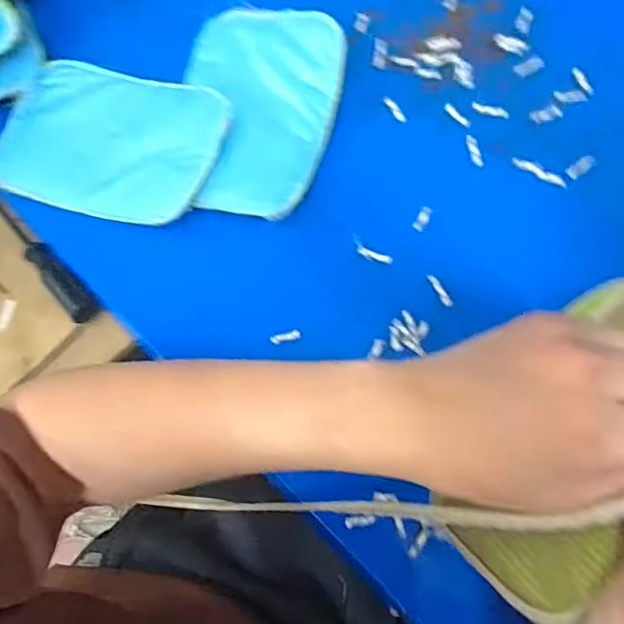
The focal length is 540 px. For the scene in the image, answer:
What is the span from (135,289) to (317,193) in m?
0.175

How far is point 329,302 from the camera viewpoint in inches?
17.61

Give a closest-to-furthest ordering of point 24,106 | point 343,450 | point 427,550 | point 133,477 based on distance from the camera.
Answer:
point 343,450
point 133,477
point 427,550
point 24,106

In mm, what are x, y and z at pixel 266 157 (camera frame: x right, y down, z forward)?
(-40, -132, 481)

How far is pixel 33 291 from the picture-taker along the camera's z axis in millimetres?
481

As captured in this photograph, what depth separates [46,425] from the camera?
0.935ft

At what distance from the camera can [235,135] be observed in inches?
19.37

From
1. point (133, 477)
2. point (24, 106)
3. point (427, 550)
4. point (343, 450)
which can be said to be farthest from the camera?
point (24, 106)

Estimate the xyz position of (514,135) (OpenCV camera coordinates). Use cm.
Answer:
(17.6, -15.2, 49.1)

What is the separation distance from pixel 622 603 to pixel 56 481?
26.2 centimetres

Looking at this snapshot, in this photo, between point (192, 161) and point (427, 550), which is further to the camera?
point (192, 161)

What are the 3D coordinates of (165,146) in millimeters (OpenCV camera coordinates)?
(-131, -144, 492)

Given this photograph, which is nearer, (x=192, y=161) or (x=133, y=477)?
(x=133, y=477)

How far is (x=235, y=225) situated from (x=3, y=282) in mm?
220

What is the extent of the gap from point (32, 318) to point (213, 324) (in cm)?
16.4

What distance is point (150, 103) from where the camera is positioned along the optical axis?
1.682 feet

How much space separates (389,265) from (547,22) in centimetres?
29.3

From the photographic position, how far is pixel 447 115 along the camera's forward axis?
50.7 cm

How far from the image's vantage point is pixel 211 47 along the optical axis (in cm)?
52.4

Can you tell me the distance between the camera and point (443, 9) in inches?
21.99

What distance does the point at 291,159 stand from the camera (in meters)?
0.481

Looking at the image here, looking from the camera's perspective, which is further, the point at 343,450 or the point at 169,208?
the point at 169,208

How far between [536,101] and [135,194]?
0.361 m
